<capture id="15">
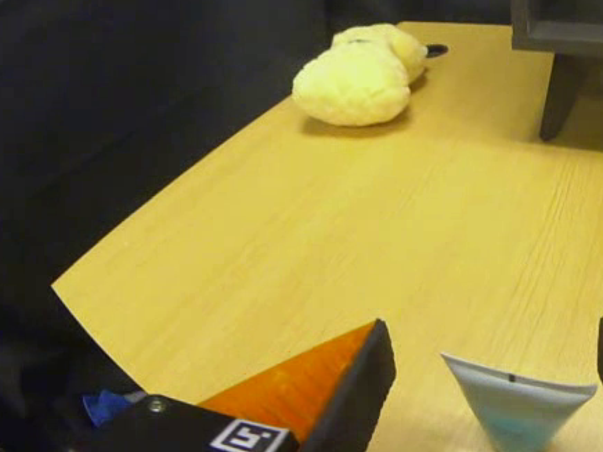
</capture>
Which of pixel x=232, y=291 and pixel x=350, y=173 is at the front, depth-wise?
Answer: Pixel x=232, y=291
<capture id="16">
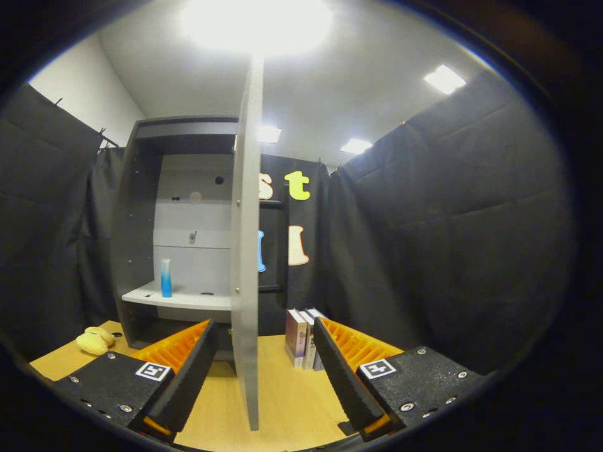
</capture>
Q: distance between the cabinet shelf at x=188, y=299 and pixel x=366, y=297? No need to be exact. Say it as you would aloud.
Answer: Eighty-two centimetres
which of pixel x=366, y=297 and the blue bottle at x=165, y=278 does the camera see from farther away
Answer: Pixel x=366, y=297
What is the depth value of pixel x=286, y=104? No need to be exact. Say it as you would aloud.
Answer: Two hundred thirty-two centimetres
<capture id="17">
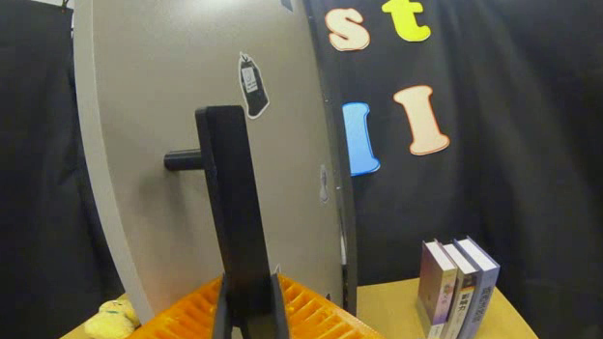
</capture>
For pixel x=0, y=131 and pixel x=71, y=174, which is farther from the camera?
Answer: Pixel x=71, y=174
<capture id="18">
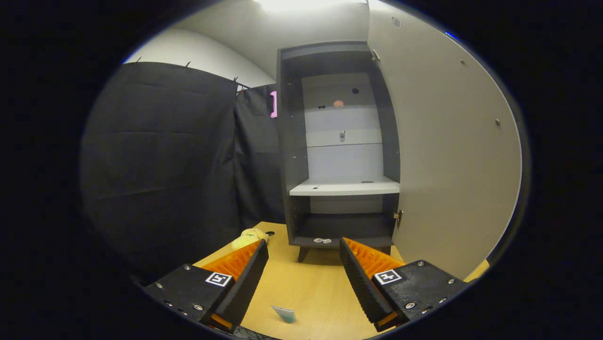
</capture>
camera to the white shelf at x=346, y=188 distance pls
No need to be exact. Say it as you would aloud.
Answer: Forty-five centimetres
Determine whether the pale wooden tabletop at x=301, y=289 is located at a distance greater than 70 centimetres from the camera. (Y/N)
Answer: N
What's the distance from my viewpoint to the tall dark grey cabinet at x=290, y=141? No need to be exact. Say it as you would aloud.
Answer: Forty-nine centimetres
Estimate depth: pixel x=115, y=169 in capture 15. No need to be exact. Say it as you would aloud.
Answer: Eighty-four centimetres
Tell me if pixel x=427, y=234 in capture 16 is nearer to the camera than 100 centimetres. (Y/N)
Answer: Y
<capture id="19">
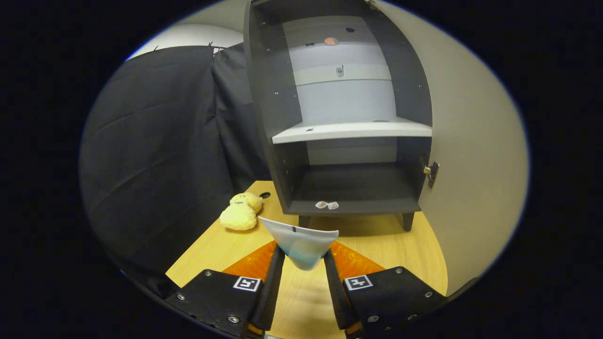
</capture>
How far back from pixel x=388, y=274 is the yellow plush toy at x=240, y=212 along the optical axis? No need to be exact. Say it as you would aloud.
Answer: Thirty-six centimetres
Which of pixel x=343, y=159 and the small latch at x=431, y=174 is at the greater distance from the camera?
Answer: Pixel x=343, y=159
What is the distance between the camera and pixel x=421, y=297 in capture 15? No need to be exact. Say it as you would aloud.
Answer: Twenty-eight centimetres
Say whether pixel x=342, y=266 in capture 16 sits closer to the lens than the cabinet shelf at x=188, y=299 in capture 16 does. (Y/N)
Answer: N
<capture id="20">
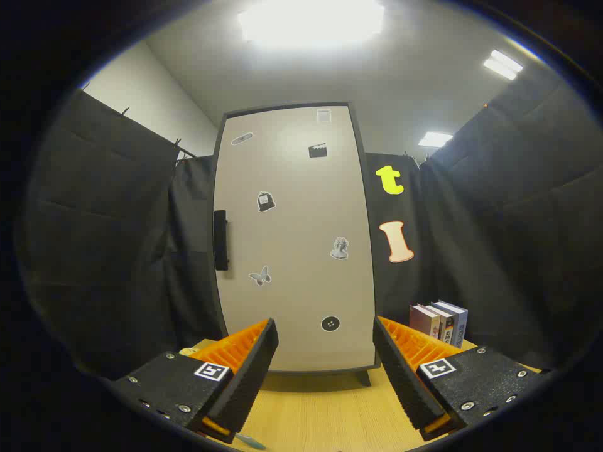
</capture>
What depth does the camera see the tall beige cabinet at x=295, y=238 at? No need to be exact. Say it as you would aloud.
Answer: Forty-four centimetres
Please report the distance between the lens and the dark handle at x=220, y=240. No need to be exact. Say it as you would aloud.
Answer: Forty-three centimetres
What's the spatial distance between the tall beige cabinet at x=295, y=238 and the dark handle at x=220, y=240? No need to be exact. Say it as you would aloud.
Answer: Sixteen centimetres
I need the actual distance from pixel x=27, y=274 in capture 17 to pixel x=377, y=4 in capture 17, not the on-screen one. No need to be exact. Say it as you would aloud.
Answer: One hundred eighty-three centimetres
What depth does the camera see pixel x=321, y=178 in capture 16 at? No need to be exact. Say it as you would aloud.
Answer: One hundred fifty-eight centimetres
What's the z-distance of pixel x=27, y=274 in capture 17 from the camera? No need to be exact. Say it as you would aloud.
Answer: Seventy-four centimetres
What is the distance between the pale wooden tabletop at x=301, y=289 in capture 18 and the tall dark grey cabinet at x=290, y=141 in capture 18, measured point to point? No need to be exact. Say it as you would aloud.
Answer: Fifty-two centimetres
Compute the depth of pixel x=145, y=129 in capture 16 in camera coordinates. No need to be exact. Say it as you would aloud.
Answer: Forty-six centimetres
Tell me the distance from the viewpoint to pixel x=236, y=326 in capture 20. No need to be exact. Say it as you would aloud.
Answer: Forty-two centimetres
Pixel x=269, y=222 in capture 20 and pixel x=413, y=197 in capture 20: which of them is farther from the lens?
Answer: Pixel x=413, y=197 in capture 20
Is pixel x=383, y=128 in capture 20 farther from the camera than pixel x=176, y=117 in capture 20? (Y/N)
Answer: Y
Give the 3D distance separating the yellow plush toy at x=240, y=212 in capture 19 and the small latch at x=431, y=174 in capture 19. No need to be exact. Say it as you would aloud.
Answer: Forty-nine centimetres
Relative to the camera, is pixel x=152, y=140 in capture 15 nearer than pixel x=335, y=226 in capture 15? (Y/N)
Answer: N
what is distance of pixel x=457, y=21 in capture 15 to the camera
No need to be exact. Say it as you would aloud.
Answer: Seventy-eight centimetres
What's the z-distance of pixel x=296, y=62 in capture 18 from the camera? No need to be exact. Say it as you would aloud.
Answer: Forty-eight centimetres
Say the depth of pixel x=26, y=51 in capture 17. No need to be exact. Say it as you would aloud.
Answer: Eighty-five centimetres
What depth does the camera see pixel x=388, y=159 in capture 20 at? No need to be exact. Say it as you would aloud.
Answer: One hundred forty-two centimetres
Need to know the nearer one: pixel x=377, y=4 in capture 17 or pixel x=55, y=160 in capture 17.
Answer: Pixel x=55, y=160 in capture 17
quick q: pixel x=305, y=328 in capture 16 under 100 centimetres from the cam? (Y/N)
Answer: Y
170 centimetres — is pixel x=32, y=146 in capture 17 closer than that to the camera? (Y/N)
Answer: Y
